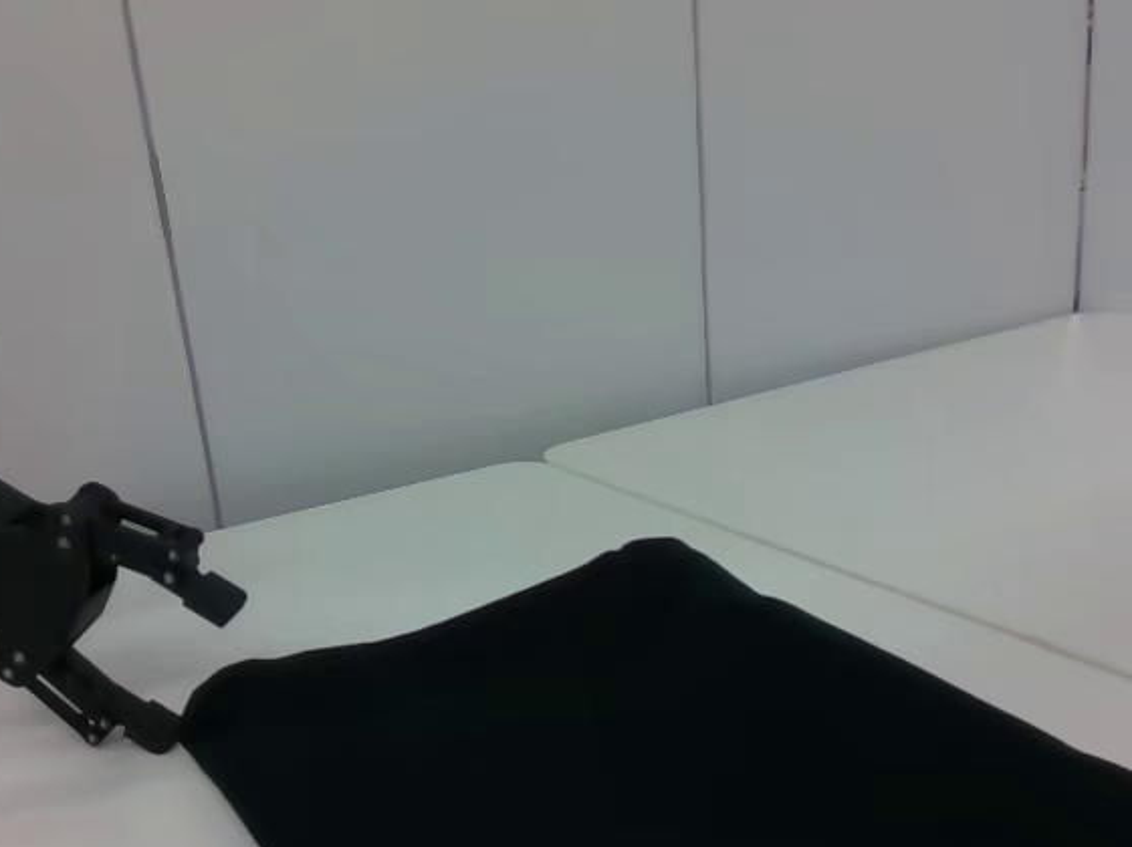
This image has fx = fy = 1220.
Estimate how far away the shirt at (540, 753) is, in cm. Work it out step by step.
Physical size ≈ 32.2 cm
Edges: (190, 753), (1082, 753)
Size in the image = 1082 - 190 = 892 px
Depth = focal length · physical size / size in the image = 1220 · 32.2 / 892 = 44.0 cm
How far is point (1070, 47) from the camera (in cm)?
104.0
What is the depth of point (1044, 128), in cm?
105.0
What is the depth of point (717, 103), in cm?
91.2
